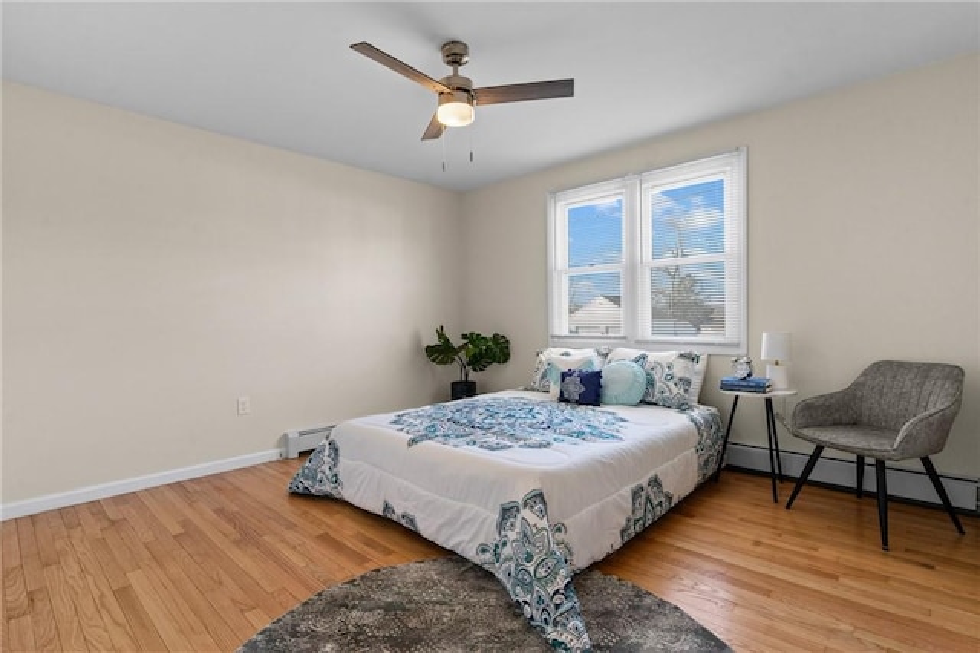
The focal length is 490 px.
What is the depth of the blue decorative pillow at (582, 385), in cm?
348.0
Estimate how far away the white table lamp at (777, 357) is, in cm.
306.2
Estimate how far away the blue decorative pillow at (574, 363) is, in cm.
380.1
